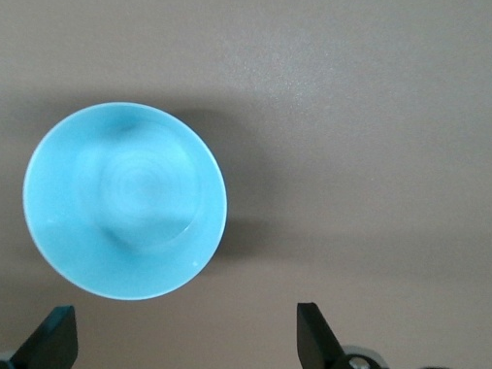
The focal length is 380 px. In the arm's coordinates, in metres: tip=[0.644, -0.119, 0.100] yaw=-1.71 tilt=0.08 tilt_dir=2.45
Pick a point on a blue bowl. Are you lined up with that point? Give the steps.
Blue bowl: at (126, 196)
Where the gripper would land: (197, 254)
Error right in the image ≈ -0.052 m
Error up in the image ≈ 0.027 m
Image right, in the arm's axes = (cos(yaw), sin(yaw)) = (cos(-1.71), sin(-1.71)) = (-0.139, -0.990)
Image up, in the arm's axes = (-sin(yaw), cos(yaw)) = (0.990, -0.139)
Move = error right × image right + error up × image up = -0.052 × (-0.139, -0.990) + 0.027 × (0.990, -0.139) = (0.034, 0.048) m
Goal = tip + move = (0.644, -0.119) + (0.034, 0.048) = (0.678, -0.071) m
Distance to move = √(0.034² + 0.048²) = 0.059 m
Lined up (within 0.02 m)? 0.059 ≥ 0.02, so no
